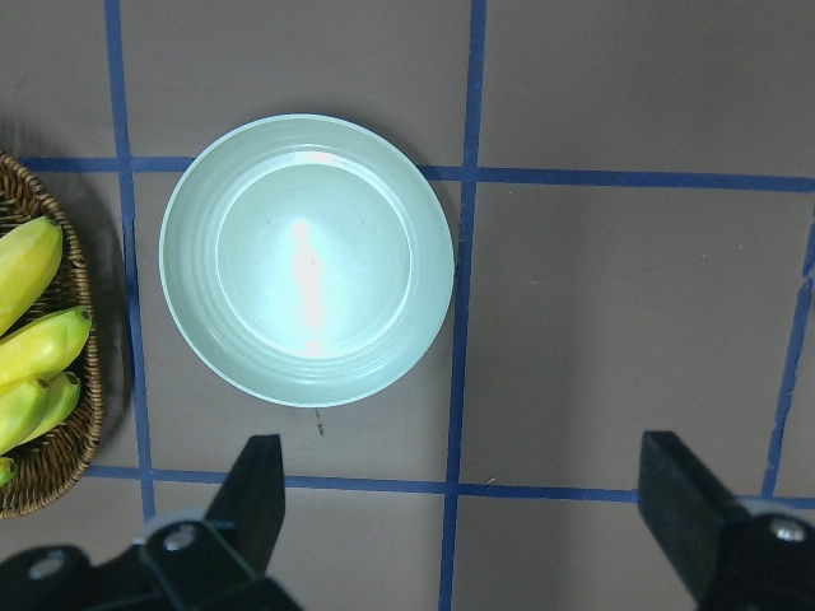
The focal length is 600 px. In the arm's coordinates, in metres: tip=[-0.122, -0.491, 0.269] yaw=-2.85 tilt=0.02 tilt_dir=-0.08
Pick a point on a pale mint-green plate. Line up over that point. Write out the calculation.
Pale mint-green plate: pixel (307, 248)
Where the gripper would land: (448, 288)
Error right in the picture ≈ -0.098 m
Error up in the picture ≈ 0.025 m
Picture right, in the arm's axes = (cos(yaw), sin(yaw)) = (cos(-2.85), sin(-2.85)) = (-0.958, -0.287)
Picture up, in the arm's axes = (-sin(yaw), cos(yaw)) = (0.287, -0.958)
Move = error right · picture right + error up · picture up = -0.098 · (-0.958, -0.287) + 0.025 · (0.287, -0.958) = (0.101, 0.004) m
Target = tip + move = (-0.122, -0.491) + (0.101, 0.004) = (-0.021, -0.487) m
Distance to move = √(0.101² + 0.004²) = 0.101 m
Already lined up (within 0.02 m)? 0.101 ≥ 0.02, so no
